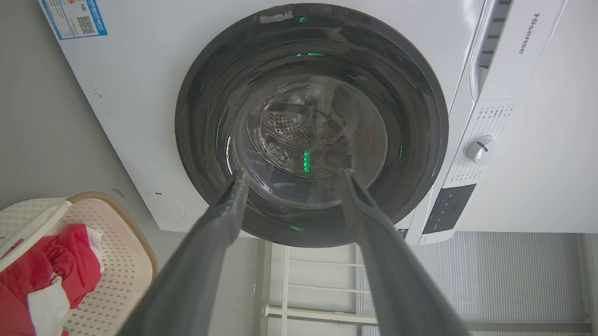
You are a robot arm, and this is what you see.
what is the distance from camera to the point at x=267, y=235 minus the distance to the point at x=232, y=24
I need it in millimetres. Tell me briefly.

179 millimetres more distance.

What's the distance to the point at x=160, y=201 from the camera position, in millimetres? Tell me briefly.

About 607 millimetres from the camera.

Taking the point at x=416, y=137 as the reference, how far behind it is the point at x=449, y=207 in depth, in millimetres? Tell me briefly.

166 millimetres, approximately.

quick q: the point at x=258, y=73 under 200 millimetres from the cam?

no

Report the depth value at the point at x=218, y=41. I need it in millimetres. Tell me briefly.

The point at x=218, y=41 sits about 353 millimetres away.

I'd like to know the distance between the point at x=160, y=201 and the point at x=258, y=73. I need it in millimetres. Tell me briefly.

~460 millimetres

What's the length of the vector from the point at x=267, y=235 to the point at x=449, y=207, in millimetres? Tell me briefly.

I'd say 452 millimetres.

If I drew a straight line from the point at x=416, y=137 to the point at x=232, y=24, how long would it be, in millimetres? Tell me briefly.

Estimated: 356 millimetres.

